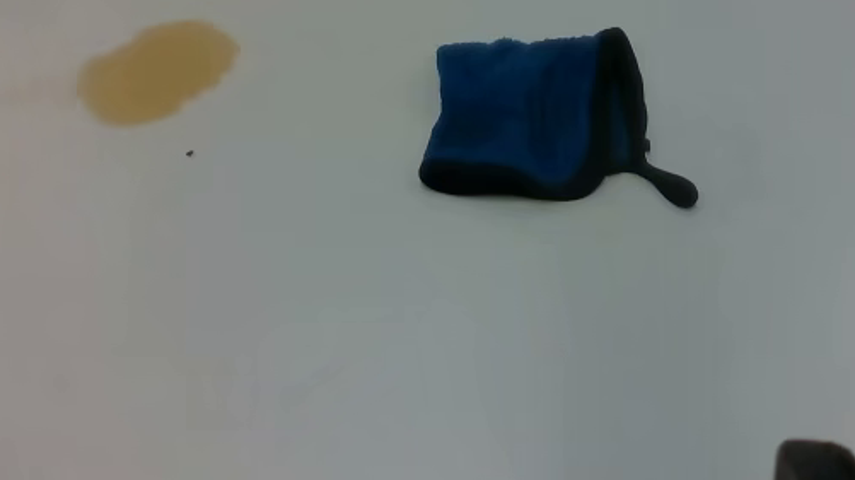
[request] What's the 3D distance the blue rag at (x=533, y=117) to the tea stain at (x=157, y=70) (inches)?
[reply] 9 in
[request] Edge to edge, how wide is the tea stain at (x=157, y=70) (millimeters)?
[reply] 92 mm
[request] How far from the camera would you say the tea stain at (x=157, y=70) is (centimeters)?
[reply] 62 cm
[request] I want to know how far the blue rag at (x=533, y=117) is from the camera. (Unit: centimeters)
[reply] 58 cm
